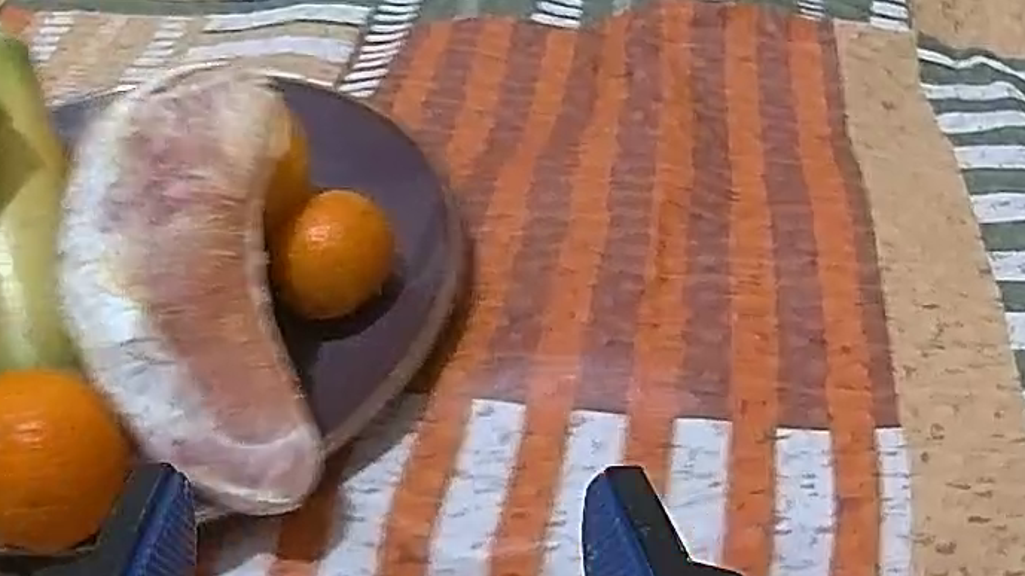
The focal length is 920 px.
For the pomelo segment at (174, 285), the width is 4.5 cm.
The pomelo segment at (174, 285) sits 19.1 cm from the camera.
